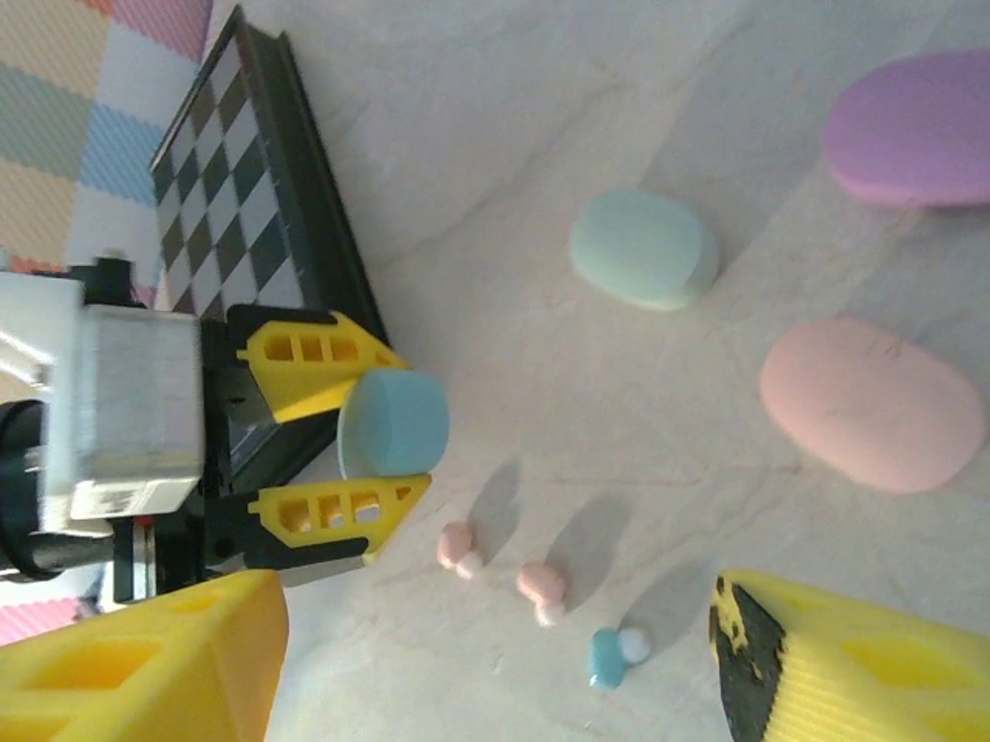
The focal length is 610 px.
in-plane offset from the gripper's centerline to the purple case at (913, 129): Right 121 mm and up 59 mm.
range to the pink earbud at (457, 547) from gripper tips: 202 mm.
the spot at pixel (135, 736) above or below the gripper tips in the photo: Below.
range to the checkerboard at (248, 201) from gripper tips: 397 mm.
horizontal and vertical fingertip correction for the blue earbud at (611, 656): Right 45 mm and down 125 mm.
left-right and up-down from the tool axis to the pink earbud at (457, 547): Left 17 mm and down 129 mm.
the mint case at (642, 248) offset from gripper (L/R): Right 56 mm.
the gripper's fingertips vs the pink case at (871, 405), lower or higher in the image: Lower.
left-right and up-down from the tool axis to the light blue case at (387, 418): Left 36 mm and down 34 mm.
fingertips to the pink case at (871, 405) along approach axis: 85 mm.
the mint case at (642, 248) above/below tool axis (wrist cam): Up 14 mm.
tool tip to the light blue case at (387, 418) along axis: 113 mm.
